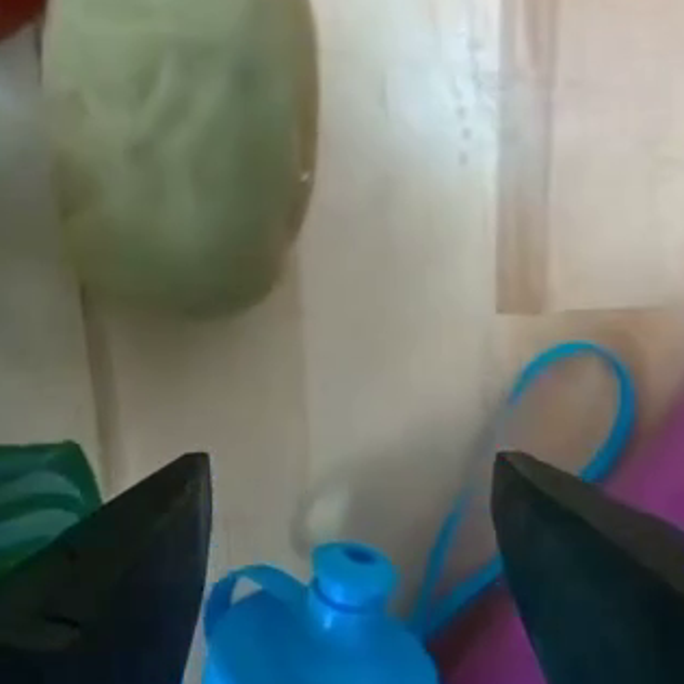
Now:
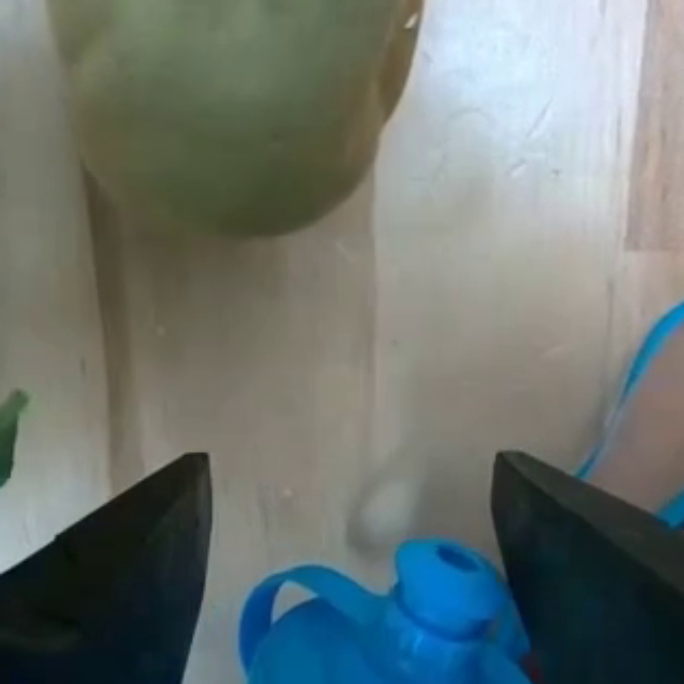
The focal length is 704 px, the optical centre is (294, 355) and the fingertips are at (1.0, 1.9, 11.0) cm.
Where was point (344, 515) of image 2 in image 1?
[288, 523]
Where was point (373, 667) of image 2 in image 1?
[304, 639]
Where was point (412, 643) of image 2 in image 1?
[325, 619]
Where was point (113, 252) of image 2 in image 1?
[100, 327]
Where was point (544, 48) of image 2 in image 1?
[424, 165]
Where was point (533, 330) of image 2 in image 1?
[428, 376]
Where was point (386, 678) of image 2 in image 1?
[312, 646]
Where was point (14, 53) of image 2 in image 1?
[21, 183]
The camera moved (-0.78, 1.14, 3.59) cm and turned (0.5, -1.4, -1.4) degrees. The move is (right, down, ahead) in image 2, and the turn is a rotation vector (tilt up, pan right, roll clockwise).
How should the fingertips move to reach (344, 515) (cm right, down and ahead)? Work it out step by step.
In image 1: (288, 523)
Lens distortion: small
Corrected for the turn = (288, 523) rotated by (-0.5, 1.4, 1.4) degrees = (301, 530)
Shift in x = 301 − 344 = -43 px
Pixels from centre = 301 − 294 = 7 px
Depth = (focal length × move right − pixels from centre × move ahead) / shift = (704 × (-0.78) − 7 × 3.59) / (-43) = (-549.12 − 25.13) / (-43) = -574.25 / (-43) = 13.4 cm
Right of the camera = (x − centre x) × depth / focal length = (344 − 294) × 13.4 / 704 = 1.0 cm
Down from the camera = (y − centre y) × depth / focal length = (515 − 355) × 13.4 / 704 = 3.0 cm
Offset = (right, down, depth) − fingertips = (1.0, 3.0, 13.4) − (1.0, 1.9, 11.0) = (0.0, 1.1, 2.4) cm
Between the fingers? no
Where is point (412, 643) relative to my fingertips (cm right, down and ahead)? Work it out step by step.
In image 1: (325, 619)
Lens distortion: small
Corrected for the turn = (325, 619) rotated by (-0.5, 1.4, 1.4) degrees = (336, 627)
Shift in x = 336 − 412 = -76 px
Pixels from centre = 336 − 294 = 42 px
Depth = (focal length × move right − pixels from centre × move ahead) / shift = (704 × (-0.78) − 42 × 3.59) / (-76) = (-549.12 − 150.78) / (-76) = -699.9 / (-76) = 9.2 cm
Right of the camera = (x − centre x) × depth / focal length = (412 − 294) × 9.2 / 704 = 1.5 cm
Down from the camera = (y − centre y) × depth / focal length = (643 − 355) × 9.2 / 704 = 3.8 cm
Offset = (right, down, depth) − fingertips = (1.5, 3.8, 9.2) − (1.0, 1.9, 11.0) = (0.5, 1.9, -1.8) cm
Between the fingers? maybe
